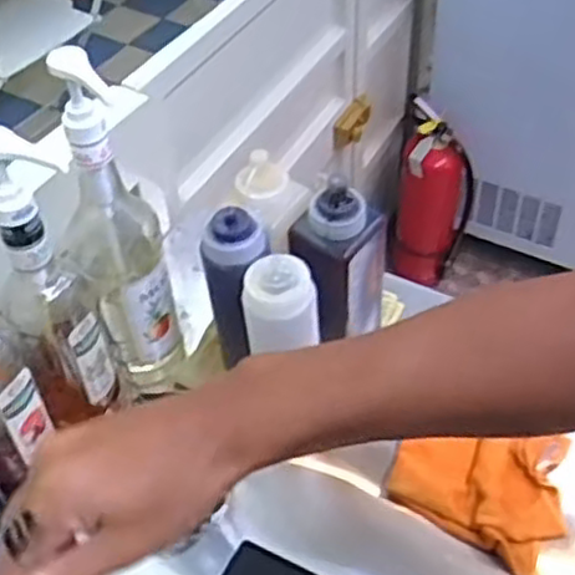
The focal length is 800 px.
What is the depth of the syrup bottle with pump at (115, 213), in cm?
76.4
